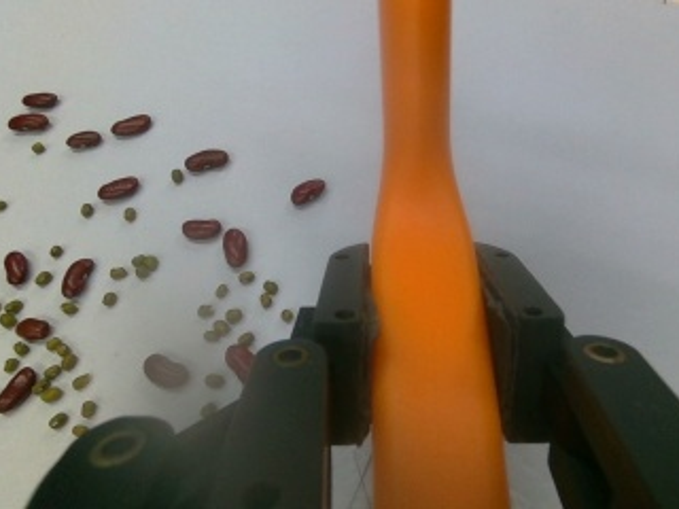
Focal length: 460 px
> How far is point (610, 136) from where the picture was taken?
17.9cm
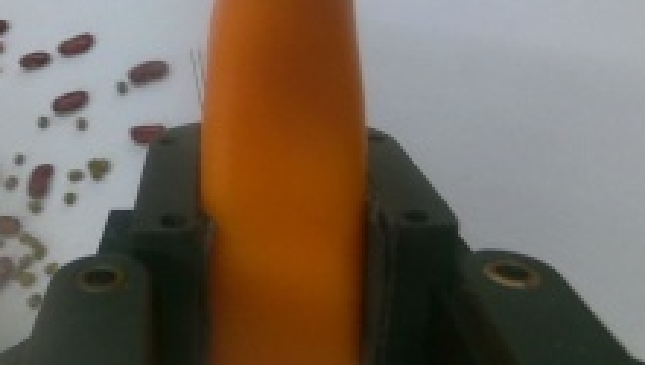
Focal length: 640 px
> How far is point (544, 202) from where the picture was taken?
22.8cm
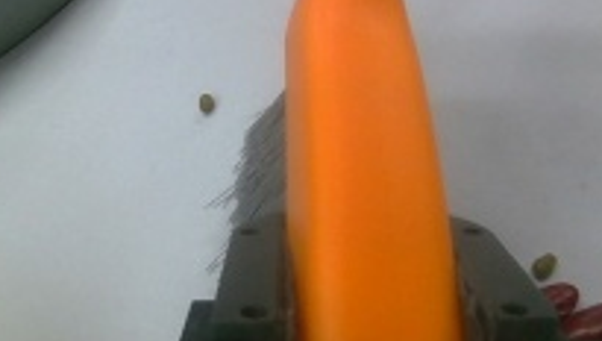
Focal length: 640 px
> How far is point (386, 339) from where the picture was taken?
7.7cm
